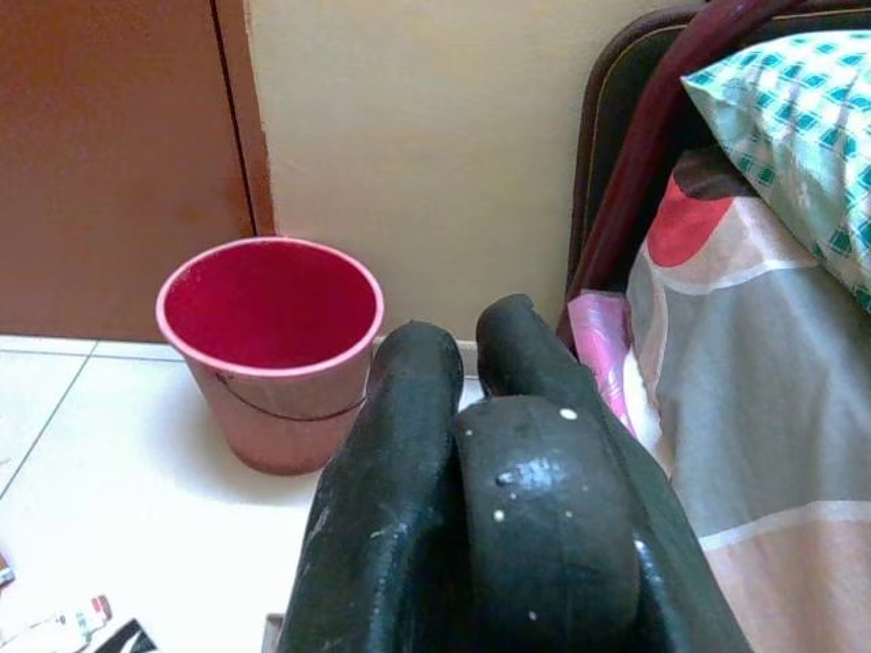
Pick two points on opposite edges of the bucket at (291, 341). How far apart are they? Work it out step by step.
True span ≈ 27.0 cm
Edges: (203, 394), (380, 289)
Apparent span = √((380 - 203)² + (394 - 289)²) = 206 px
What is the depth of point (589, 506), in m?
0.068
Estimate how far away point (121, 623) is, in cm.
69.9
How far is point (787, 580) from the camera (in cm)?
37.0
